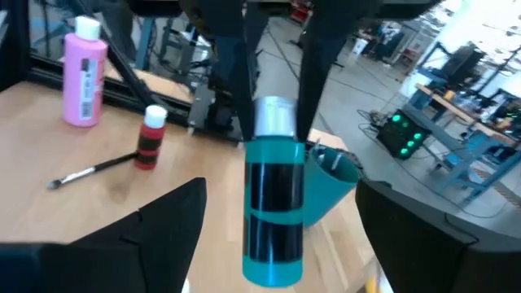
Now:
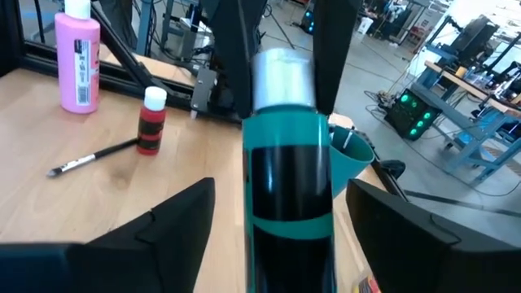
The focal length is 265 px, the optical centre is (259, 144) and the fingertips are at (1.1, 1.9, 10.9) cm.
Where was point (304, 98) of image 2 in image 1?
[288, 131]
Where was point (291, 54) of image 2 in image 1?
[281, 100]
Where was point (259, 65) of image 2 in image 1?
[259, 106]
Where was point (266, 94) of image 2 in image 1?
[263, 126]
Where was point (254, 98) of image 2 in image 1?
[255, 127]
